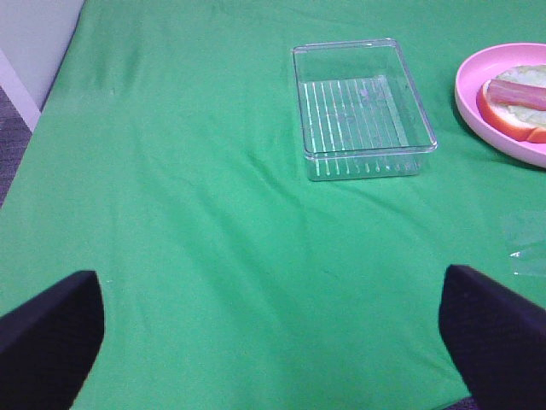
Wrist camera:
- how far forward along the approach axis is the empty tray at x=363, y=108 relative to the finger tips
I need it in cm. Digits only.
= 42.5
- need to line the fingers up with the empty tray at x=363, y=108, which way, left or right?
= right
